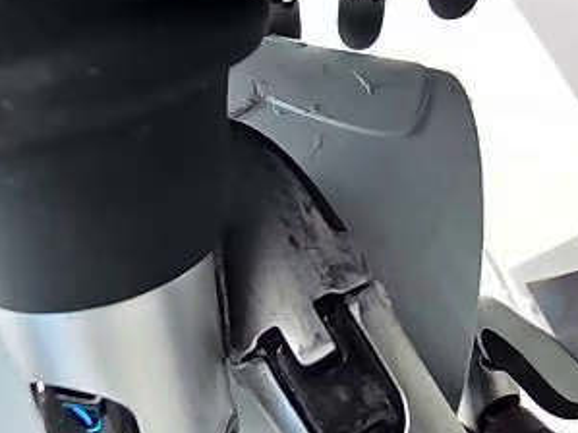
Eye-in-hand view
From the look of it, the surface at x=321, y=215 is 2.7 inches from the camera.
In the real scene, the surface at x=151, y=200 and the surface at x=80, y=399 are separated by 1.0 inches, point to point.
The surface at x=327, y=312 appears at a camera distance of 2.6 inches.
The distance between the lens and the surface at x=80, y=399 is 2.6 inches.
The Euclidean distance from the surface at x=321, y=215 to the surface at x=412, y=377 measures 0.9 inches.
The camera sees the surface at x=412, y=377 at a depth of 2.7 inches.
